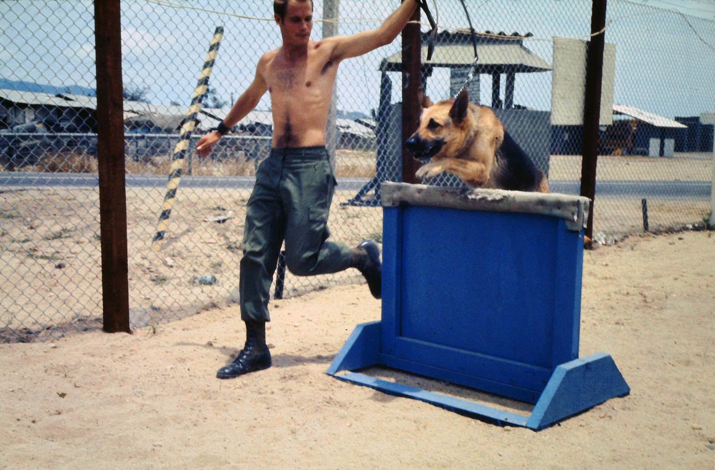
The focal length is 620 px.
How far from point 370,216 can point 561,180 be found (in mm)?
12424

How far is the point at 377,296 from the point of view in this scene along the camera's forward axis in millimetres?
3836

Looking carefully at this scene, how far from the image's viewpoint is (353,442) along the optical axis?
96.0 inches

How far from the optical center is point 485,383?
3031mm

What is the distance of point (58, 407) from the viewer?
283 centimetres

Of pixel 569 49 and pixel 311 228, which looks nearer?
pixel 311 228

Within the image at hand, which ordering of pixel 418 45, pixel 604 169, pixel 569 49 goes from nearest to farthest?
pixel 418 45, pixel 569 49, pixel 604 169

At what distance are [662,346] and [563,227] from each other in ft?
5.46

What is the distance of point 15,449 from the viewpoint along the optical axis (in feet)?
7.66

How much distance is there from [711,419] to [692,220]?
24.6ft

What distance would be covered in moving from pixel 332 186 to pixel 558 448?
1764 mm

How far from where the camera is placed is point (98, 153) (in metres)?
3.78

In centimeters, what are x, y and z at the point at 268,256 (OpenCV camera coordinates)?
(-47, 12, 331)

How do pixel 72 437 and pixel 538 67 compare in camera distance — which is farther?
pixel 538 67

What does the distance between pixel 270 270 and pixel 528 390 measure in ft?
4.71

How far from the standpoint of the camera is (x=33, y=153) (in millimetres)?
13305

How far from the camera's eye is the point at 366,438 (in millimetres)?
2482

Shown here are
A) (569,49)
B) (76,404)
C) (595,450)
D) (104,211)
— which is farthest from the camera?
(569,49)

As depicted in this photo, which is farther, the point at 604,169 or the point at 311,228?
the point at 604,169

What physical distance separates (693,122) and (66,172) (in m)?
12.8

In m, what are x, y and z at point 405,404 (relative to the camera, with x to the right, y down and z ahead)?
(0.22, 0.78, 2.89)

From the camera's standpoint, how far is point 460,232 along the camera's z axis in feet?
10.1

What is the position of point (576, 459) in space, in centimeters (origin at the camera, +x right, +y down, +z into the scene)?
(81, 83, 231)
